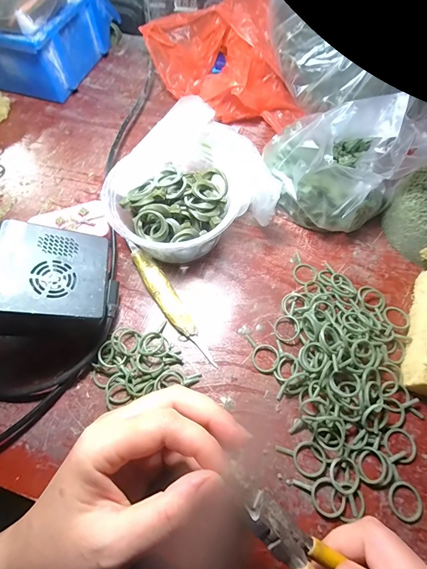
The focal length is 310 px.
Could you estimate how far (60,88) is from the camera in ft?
1.286

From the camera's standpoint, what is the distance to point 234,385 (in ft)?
0.817

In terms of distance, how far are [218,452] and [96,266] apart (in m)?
0.157

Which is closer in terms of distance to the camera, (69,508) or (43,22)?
(69,508)

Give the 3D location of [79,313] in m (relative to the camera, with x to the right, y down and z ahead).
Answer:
(-0.095, 0.020, 0.222)

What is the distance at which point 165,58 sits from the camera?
387 mm

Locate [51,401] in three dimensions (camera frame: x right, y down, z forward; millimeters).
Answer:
(-125, 90, 243)

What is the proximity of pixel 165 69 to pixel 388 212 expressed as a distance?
32.3cm

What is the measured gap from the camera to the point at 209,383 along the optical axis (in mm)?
249

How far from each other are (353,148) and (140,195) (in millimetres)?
228

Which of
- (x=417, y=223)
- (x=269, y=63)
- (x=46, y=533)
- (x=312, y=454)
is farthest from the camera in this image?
(x=269, y=63)

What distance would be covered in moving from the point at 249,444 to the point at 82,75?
0.497 metres

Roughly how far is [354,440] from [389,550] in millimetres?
72

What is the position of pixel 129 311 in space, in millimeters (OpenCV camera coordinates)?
(-75, 24, 276)

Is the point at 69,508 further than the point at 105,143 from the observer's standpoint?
No

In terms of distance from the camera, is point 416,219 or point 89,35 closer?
point 416,219

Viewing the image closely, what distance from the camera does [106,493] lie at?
166mm

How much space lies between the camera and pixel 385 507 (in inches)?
8.38

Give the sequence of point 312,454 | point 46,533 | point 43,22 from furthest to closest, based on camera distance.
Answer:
point 43,22 → point 312,454 → point 46,533

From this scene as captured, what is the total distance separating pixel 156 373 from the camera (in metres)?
0.247

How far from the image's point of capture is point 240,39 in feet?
1.241

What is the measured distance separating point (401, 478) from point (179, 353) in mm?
184

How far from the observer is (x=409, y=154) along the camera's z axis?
250 mm
